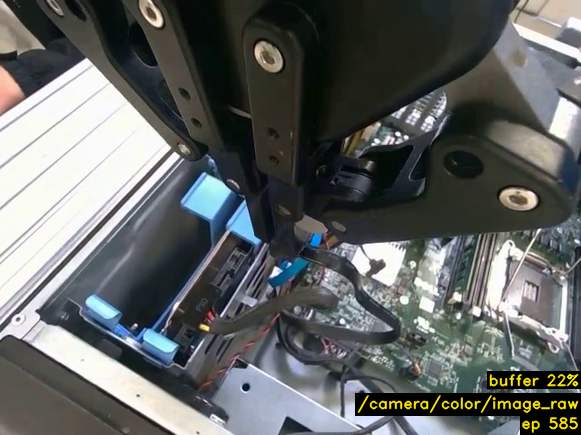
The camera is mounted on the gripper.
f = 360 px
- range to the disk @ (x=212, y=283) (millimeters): 190
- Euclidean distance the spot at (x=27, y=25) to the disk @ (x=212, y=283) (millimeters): 726
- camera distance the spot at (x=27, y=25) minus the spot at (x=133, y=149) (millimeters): 230
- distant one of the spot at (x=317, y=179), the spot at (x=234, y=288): spot at (x=234, y=288)
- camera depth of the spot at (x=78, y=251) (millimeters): 172
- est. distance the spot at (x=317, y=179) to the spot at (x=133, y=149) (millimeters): 354
